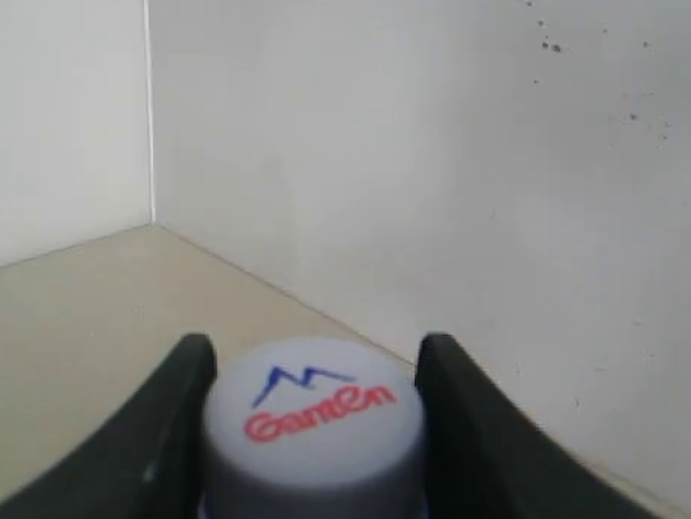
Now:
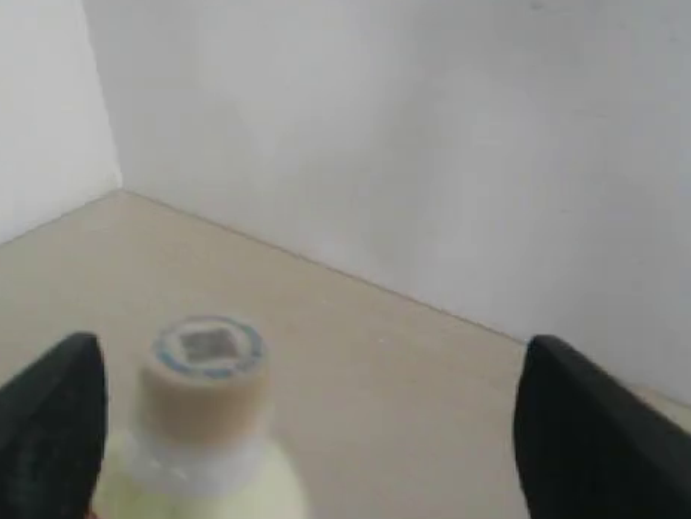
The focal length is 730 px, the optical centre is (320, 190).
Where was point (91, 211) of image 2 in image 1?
[130, 238]
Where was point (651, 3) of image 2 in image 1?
out of view
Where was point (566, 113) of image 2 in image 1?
[663, 226]
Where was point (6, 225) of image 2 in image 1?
[47, 237]
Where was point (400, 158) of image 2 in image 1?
[474, 240]
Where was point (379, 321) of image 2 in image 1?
hidden
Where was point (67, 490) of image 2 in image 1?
on the gripper
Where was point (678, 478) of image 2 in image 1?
on the gripper
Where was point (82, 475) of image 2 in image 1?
on the gripper
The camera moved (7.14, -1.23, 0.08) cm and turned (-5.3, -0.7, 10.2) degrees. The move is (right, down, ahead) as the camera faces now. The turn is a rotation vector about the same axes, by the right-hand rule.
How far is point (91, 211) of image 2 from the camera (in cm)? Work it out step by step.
Same point in image 1: (130, 238)
Lens distortion: small
Without the rotation = (130, 238) rotated by (5.3, 0.7, -10.2) degrees = (146, 203)
Disparity in x = 146 - 91 = 55 px
Pixels from centre = 146 - 320 = -174 px
Depth = (focal length * move right - pixels from centre * move ahead) / disparity = (730 * 7.14 - (-174) * 0.08) / 55 = (5212.2 - (-13.92)) / 55 = 5226.12 / 55 = 95.0 cm
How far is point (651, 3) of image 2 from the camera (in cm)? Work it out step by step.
Same point in image 1: out of view, so can't triangulate
Depth by eye ≈ 43.8 cm
